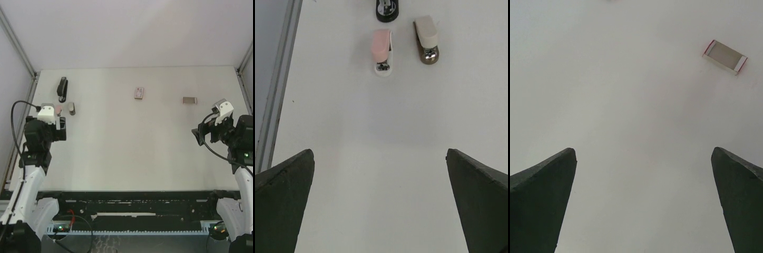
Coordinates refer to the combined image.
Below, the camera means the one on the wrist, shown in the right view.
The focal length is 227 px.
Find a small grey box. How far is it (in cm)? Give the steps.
Location: (725, 56)
Edges: (707, 47), (742, 66)
Size in the image = √((742 - 707)² + (66 - 47)²) = 40 px
True size ≈ 6.8 cm
Depth = focal length · true size / size in the image = 227 · 6.8 / 40 = 38.6 cm
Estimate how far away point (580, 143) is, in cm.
33.9
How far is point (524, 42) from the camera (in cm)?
39.5
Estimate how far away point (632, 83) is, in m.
0.38
